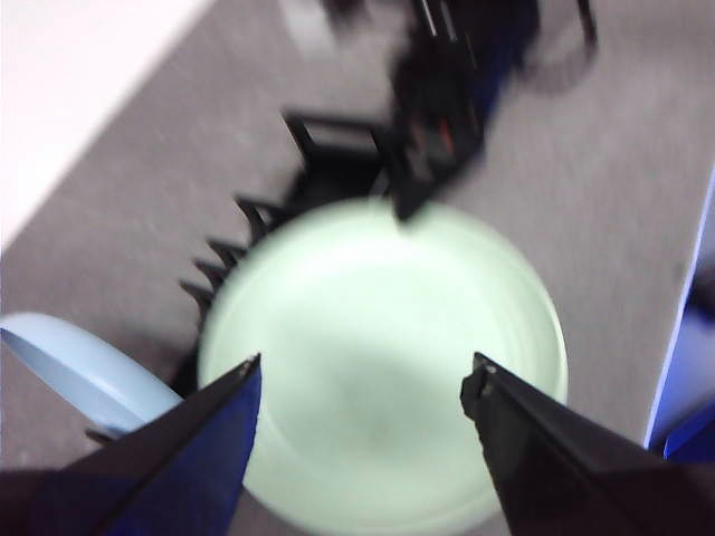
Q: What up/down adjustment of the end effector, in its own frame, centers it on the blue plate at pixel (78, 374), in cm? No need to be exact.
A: down by 8 centimeters
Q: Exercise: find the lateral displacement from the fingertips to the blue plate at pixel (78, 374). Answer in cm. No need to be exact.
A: left by 16 centimeters
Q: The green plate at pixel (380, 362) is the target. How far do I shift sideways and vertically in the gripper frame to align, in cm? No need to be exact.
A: right by 1 centimeter; down by 10 centimeters
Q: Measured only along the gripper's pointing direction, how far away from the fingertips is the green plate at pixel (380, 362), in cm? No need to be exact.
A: approximately 17 centimeters
